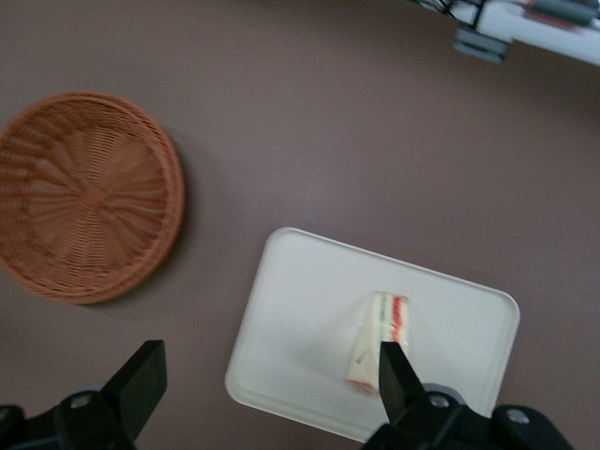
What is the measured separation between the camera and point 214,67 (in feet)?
1.821

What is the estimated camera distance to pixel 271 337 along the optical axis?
1.750ft

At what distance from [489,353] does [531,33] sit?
42.3cm

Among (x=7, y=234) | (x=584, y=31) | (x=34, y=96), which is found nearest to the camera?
(x=584, y=31)

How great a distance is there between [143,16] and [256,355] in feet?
1.797

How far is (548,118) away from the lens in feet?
1.766

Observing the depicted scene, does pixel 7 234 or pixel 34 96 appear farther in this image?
pixel 34 96

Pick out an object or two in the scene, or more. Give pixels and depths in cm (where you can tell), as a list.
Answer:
- tray (300,309): 53.4 cm
- sandwich (379,339)

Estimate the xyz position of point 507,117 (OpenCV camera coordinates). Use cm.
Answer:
(30.7, -16.8, 54.0)

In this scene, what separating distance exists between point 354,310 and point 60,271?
432 millimetres

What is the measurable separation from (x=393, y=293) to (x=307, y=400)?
200mm

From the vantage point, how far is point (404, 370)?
4.78 inches

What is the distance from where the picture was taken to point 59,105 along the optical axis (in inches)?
19.99

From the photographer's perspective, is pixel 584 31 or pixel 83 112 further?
pixel 83 112

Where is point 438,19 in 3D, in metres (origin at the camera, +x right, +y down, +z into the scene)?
(0.206, -0.320, 0.549)

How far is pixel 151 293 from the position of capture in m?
0.541

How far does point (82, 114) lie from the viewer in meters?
0.525

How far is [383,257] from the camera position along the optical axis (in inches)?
21.04
